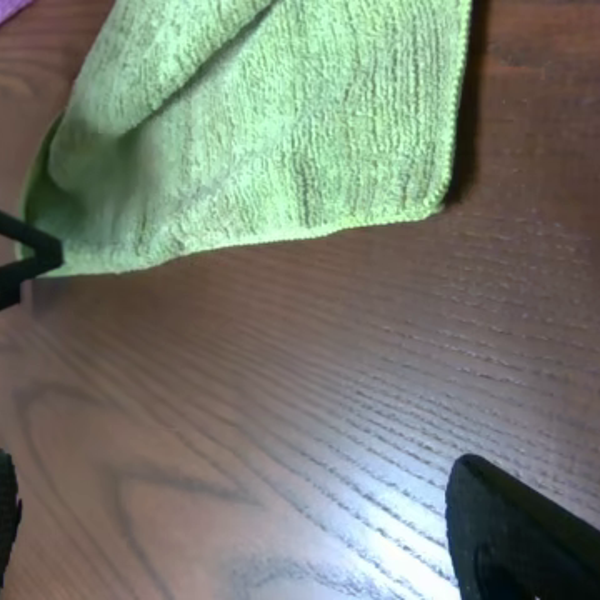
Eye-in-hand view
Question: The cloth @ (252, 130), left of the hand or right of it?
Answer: right

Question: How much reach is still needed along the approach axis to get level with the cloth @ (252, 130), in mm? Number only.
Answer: 185

